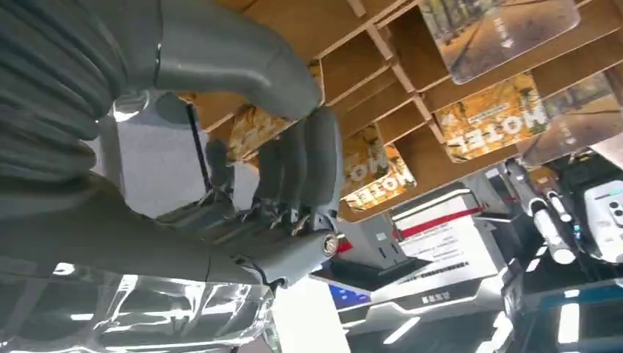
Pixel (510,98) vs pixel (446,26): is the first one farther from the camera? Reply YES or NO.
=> YES
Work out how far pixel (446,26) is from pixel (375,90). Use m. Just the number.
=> 0.05
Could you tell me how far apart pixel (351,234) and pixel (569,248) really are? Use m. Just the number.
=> 1.19
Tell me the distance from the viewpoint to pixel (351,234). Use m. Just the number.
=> 1.31
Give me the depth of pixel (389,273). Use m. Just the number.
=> 1.24
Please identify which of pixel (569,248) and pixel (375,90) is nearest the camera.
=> pixel (375,90)
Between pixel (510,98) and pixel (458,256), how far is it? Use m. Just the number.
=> 6.90
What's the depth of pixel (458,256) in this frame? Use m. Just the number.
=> 6.30
